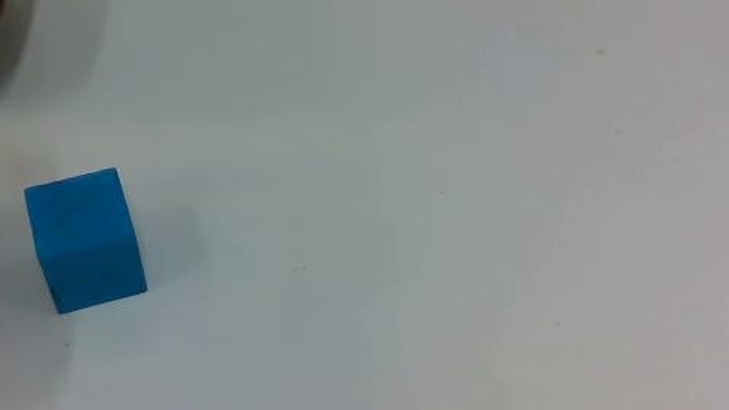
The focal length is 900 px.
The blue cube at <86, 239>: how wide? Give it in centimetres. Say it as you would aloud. five centimetres
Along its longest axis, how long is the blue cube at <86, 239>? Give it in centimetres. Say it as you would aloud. seven centimetres
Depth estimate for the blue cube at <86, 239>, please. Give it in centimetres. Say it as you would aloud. forty-four centimetres
